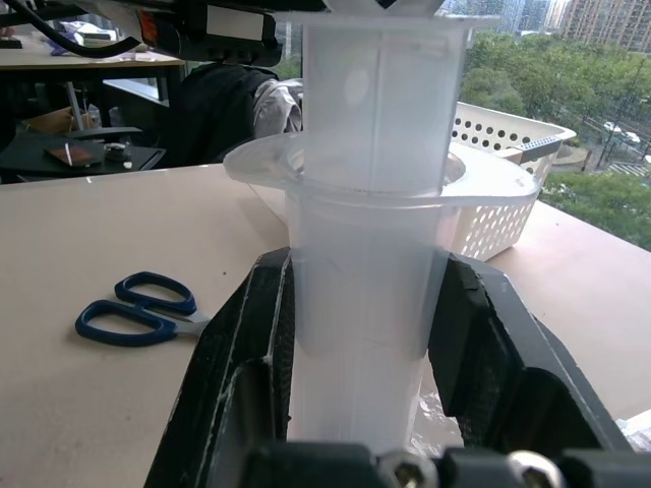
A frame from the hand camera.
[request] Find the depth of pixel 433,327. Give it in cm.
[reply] 9cm
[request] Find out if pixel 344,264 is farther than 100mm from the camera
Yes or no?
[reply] no
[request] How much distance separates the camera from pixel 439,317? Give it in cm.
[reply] 9cm
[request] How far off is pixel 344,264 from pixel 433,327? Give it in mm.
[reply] 26mm
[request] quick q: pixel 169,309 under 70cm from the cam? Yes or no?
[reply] yes
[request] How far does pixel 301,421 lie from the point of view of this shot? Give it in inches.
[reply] 4in
